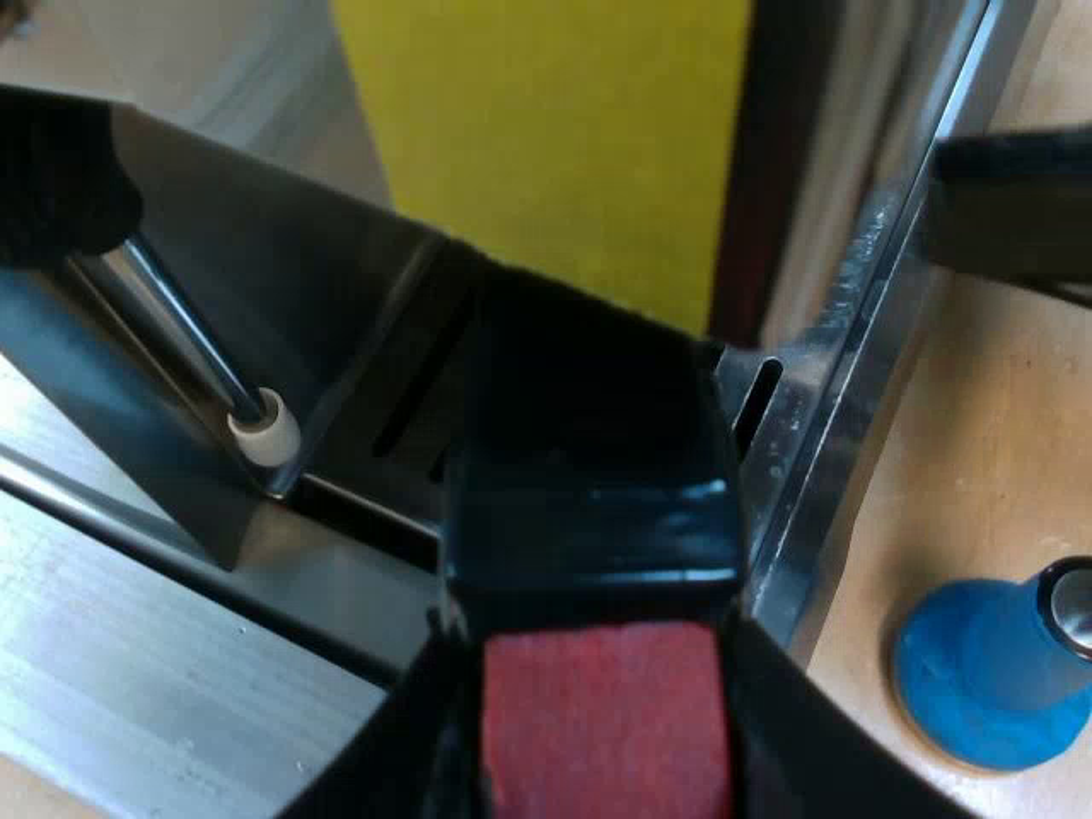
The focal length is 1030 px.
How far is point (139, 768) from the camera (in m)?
0.234
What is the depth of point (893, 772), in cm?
7.6
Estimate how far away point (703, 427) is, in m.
0.090
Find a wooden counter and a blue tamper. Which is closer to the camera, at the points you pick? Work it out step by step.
Wooden counter: pixel (973, 461), depth ≈ 31.5 cm
Blue tamper: pixel (990, 674), depth ≈ 25.6 cm
Comparison: 25.6 < 31.5
Closer to the camera: blue tamper
